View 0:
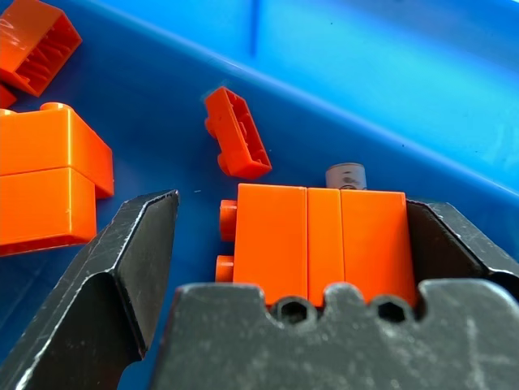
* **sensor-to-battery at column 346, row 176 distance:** 0.106 m.
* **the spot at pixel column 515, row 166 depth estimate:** 0.107 m.
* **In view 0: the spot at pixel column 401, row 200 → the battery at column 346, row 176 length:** 0.022 m.
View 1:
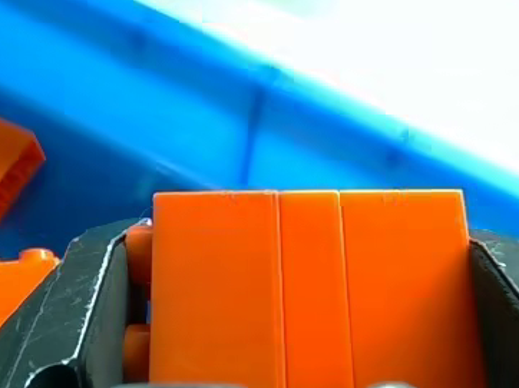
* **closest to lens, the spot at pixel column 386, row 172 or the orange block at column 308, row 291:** The orange block at column 308, row 291.
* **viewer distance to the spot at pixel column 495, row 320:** 0.077 m.
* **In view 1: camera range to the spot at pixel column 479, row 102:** 0.232 m.
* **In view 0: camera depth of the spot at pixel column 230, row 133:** 0.106 m.
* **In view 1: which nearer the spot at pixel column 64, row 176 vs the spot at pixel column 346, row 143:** The spot at pixel column 346, row 143.
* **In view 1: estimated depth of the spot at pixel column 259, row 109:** 0.154 m.
